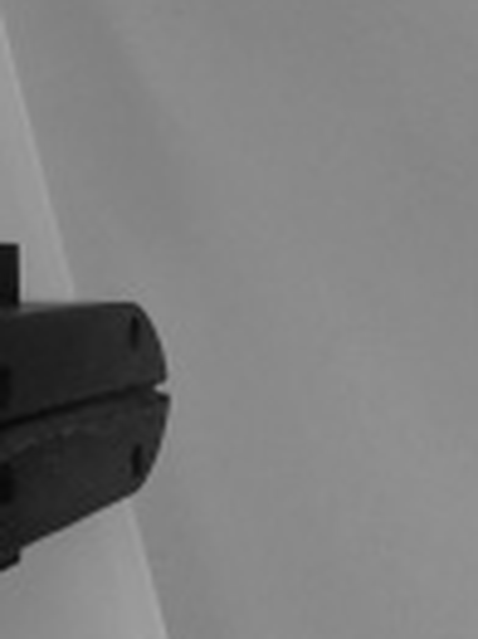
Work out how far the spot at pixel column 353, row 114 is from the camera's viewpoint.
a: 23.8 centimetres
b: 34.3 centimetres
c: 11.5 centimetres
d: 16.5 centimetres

d: 16.5 centimetres

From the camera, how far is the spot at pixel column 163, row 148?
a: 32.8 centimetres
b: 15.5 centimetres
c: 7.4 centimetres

b: 15.5 centimetres

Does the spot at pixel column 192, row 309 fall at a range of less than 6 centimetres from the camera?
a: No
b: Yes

a: No

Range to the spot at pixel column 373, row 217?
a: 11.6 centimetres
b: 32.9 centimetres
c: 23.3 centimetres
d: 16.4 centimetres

d: 16.4 centimetres

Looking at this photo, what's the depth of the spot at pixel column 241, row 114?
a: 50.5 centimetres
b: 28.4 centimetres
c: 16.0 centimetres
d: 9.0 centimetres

c: 16.0 centimetres

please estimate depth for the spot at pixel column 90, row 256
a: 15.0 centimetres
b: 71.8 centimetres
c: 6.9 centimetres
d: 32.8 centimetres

a: 15.0 centimetres

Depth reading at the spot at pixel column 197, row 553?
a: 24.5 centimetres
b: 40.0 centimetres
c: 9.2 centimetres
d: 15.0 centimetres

d: 15.0 centimetres

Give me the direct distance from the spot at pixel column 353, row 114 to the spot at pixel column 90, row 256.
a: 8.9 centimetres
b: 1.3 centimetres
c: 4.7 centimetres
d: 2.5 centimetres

c: 4.7 centimetres

